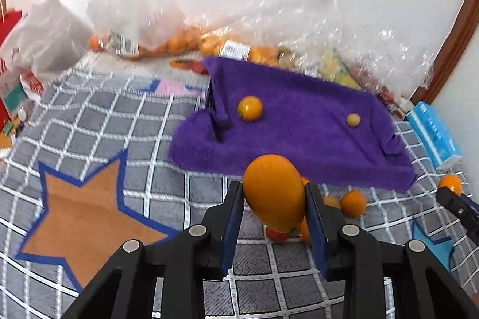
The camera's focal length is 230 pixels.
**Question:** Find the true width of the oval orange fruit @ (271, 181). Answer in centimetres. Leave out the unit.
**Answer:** 2.9

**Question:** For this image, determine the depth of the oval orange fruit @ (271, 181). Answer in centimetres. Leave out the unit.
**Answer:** 10.3

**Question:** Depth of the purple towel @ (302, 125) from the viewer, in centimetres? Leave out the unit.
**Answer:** 35.0

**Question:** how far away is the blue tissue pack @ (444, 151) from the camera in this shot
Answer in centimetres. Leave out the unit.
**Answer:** 37.3

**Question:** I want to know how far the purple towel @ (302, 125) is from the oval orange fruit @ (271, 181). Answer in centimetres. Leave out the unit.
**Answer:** 25.3

